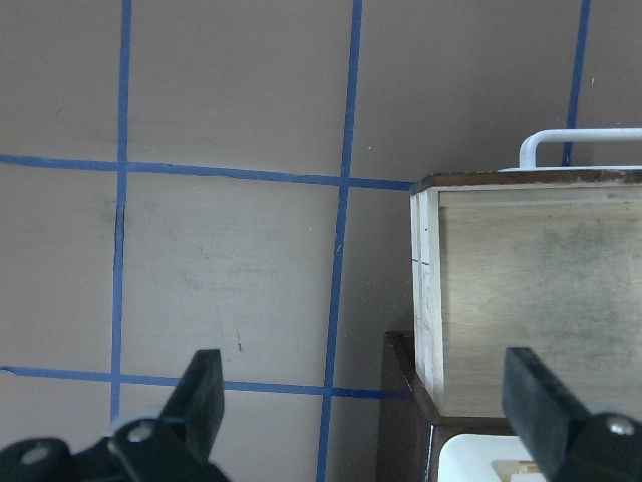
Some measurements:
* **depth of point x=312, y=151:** 19.8 inches
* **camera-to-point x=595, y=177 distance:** 13.0 inches
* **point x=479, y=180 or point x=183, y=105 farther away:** point x=183, y=105
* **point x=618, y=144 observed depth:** 20.0 inches
